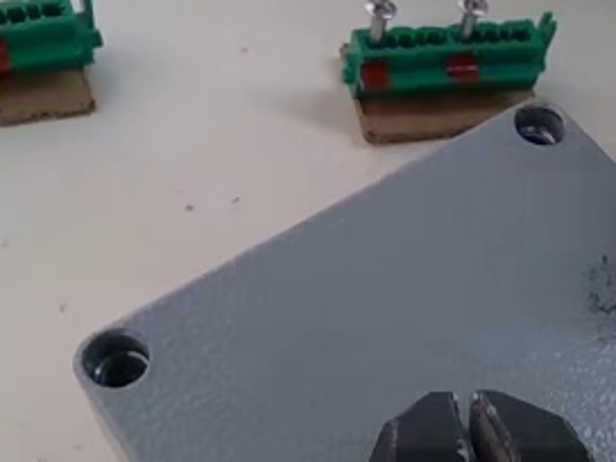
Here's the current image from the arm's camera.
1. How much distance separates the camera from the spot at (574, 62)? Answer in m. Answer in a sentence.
The spot at (574, 62) sits 0.229 metres from the camera.
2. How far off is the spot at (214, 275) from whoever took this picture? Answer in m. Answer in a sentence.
From the lens, the spot at (214, 275) is about 0.116 metres away.
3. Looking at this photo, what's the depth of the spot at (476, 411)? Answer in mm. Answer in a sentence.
Seen from the camera, the spot at (476, 411) lies at a depth of 94 millimetres.
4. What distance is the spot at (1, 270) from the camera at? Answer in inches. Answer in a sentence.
The distance between the lens and the spot at (1, 270) is 7.0 inches.
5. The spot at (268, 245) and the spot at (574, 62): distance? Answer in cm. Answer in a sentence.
The spot at (268, 245) and the spot at (574, 62) sit about 13.9 centimetres from each other.
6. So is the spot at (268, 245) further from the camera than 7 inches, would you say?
Nope.
